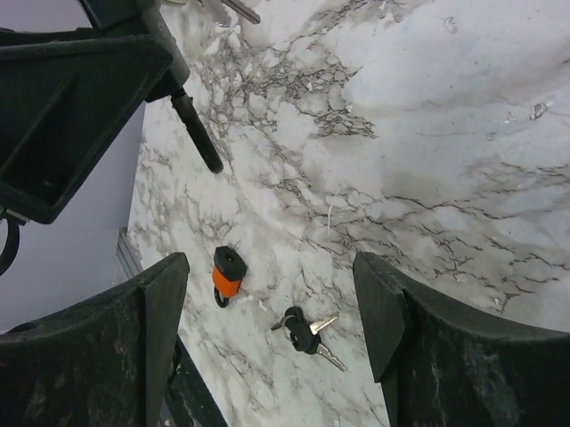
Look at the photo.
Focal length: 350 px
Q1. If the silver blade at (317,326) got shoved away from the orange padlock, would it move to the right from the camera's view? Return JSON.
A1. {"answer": "yes"}

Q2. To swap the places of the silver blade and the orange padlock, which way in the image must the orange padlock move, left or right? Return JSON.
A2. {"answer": "right"}

